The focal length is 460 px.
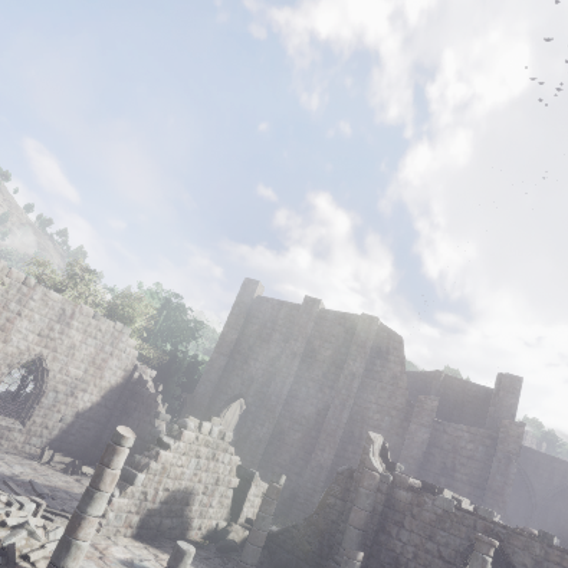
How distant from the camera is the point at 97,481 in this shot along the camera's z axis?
34.0 ft

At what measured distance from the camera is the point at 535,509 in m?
31.5

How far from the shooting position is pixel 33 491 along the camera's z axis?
15672mm

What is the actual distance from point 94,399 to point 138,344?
16.8ft

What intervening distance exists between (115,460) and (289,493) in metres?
19.7

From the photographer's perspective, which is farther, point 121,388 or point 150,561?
point 121,388

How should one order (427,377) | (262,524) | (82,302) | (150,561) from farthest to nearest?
(427,377)
(82,302)
(262,524)
(150,561)

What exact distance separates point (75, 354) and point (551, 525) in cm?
3368

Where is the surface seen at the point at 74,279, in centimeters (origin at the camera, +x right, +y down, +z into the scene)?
(-1177, -7, 2730)

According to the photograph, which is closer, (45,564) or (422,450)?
(45,564)

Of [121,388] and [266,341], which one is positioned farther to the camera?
[266,341]

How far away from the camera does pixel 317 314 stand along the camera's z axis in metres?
31.7

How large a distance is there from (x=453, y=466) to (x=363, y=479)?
12404 mm

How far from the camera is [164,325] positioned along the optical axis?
142 feet

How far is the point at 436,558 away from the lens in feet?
46.8

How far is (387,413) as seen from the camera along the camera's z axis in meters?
28.0

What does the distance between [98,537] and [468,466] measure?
20.2 metres

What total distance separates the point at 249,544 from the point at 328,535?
311 centimetres

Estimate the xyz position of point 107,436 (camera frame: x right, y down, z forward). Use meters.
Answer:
(-9.09, 8.08, 24.45)

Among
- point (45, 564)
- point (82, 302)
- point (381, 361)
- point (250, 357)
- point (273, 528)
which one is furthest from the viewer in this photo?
point (250, 357)

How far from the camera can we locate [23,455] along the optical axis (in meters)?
20.7

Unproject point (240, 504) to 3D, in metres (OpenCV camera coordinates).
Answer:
(-1.69, 9.06, 18.53)

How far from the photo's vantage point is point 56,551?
9.95 meters
